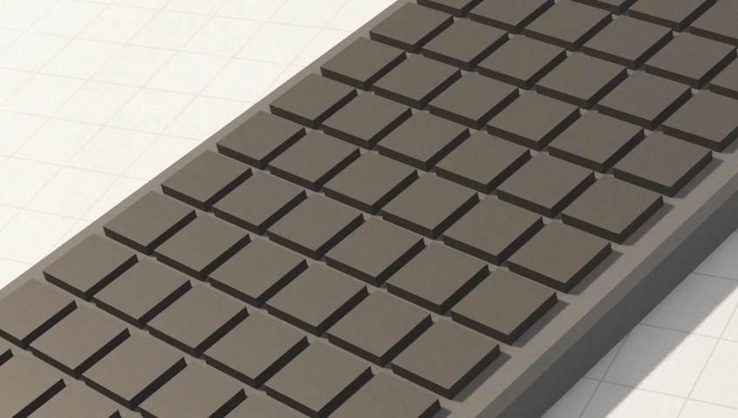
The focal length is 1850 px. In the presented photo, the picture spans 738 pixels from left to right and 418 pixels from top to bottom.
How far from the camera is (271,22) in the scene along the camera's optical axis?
53.8 cm

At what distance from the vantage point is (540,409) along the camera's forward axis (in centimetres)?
38.0

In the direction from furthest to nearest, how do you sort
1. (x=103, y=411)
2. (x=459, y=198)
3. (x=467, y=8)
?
(x=467, y=8)
(x=459, y=198)
(x=103, y=411)

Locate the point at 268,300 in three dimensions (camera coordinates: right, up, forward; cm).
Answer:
(-2.2, -2.0, 40.5)

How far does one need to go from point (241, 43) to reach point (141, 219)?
0.106 meters

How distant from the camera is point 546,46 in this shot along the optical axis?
0.466 meters

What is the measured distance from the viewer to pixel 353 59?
1.572 ft

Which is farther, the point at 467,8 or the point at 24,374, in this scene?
the point at 467,8

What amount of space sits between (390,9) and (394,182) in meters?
0.086

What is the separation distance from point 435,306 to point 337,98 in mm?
90

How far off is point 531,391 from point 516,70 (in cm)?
11.1

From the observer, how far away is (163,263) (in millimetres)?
429

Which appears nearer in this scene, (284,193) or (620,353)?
(620,353)

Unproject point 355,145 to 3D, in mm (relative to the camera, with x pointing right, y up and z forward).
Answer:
(-3, 15, 452)

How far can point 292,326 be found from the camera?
15.80 inches

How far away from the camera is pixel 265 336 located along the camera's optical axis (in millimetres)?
395

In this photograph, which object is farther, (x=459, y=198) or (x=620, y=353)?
(x=459, y=198)

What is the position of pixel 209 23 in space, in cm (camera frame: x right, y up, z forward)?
(-4.7, 5.5, 54.4)

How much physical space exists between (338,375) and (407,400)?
0.018 metres

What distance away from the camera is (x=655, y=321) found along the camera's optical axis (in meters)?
0.400

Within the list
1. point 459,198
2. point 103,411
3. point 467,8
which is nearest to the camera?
point 103,411

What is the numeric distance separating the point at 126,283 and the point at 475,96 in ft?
0.324

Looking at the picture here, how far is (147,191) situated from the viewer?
0.455 metres
